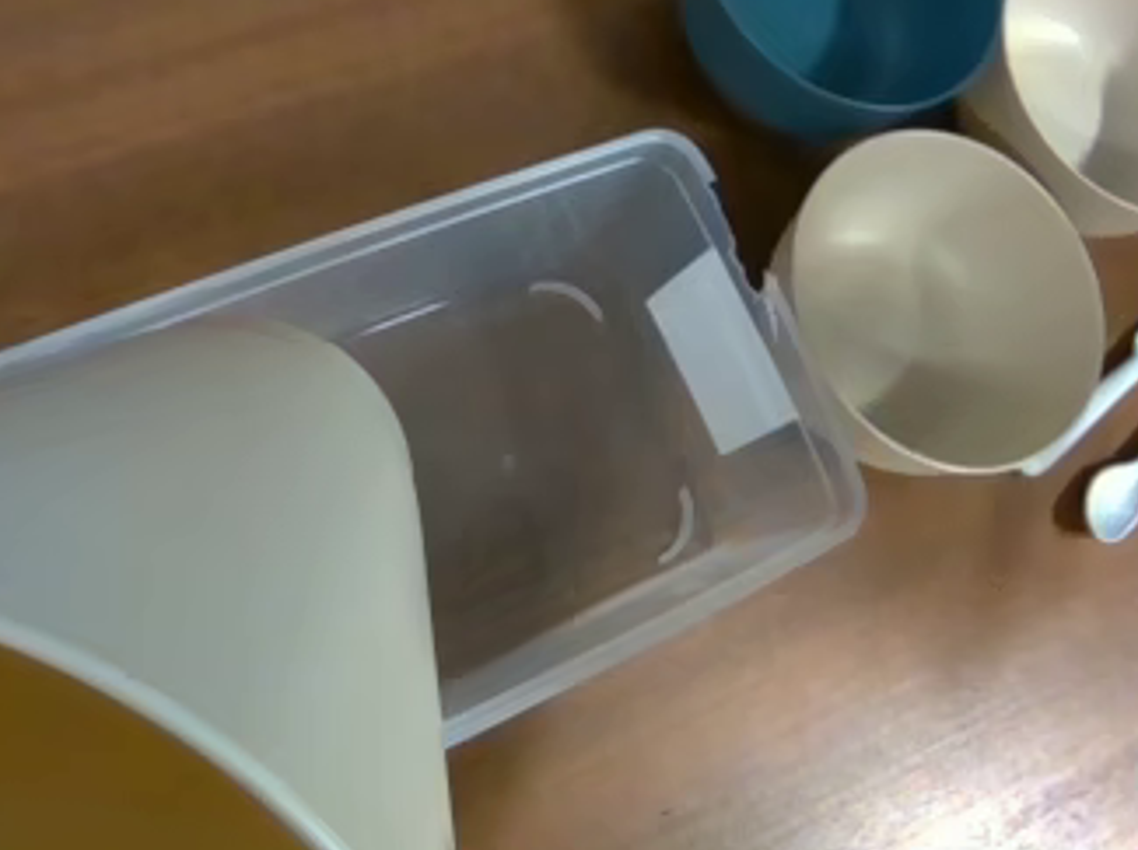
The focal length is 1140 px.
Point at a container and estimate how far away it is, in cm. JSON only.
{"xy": [639, 477], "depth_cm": 53.8}
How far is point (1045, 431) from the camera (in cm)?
52.8
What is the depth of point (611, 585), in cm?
52.5
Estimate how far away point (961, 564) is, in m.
0.575
